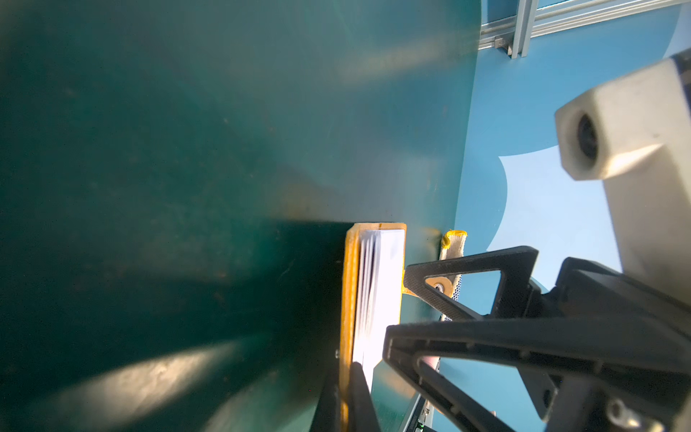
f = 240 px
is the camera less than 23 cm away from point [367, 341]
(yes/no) yes
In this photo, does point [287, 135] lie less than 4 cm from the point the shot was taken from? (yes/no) no
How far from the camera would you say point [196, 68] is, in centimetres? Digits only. 6.2
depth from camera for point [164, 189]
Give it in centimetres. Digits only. 5.9
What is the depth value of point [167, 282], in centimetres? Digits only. 6.2
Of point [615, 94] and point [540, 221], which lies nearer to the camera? point [615, 94]
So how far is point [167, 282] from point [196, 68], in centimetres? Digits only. 5.2
